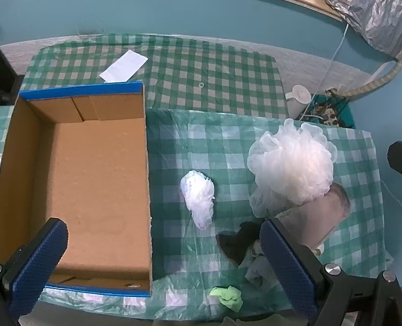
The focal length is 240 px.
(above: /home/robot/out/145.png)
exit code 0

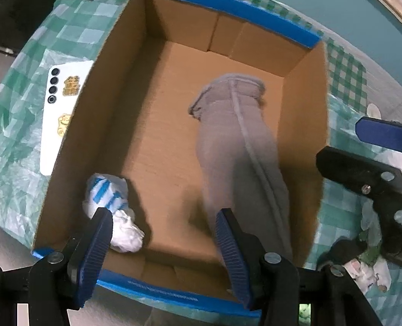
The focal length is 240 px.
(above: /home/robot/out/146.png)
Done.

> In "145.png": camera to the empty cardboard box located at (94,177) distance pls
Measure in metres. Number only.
0.379
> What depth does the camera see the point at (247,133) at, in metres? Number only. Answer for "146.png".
0.228
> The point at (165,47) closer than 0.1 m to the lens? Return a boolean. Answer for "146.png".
false
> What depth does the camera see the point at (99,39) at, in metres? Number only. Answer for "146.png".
0.288
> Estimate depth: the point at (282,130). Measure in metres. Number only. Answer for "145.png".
0.372
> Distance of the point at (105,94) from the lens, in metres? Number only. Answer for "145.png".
0.340
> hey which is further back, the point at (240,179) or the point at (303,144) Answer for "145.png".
point at (240,179)
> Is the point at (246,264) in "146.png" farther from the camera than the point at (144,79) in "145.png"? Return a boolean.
false
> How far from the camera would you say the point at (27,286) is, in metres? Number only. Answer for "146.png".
0.056
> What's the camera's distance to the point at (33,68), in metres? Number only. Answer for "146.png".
0.261
